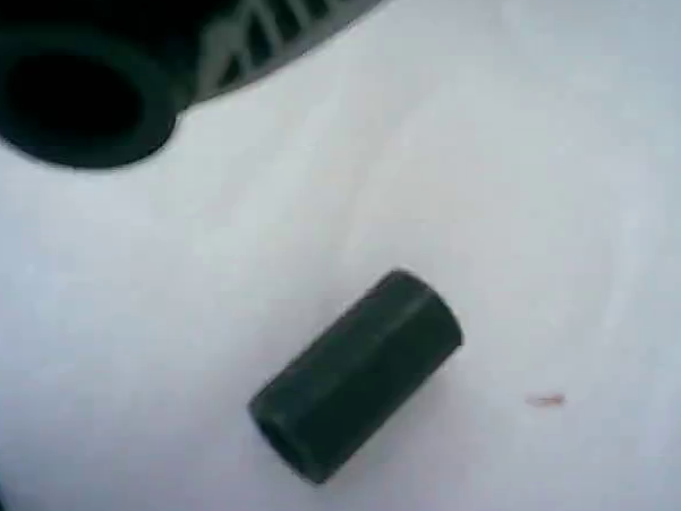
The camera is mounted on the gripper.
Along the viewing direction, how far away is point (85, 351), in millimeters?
Around 231 millimetres.
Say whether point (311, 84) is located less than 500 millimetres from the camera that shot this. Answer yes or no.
yes
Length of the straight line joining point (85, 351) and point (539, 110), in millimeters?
My estimate is 220 millimetres.
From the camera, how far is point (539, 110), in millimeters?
207 millimetres.
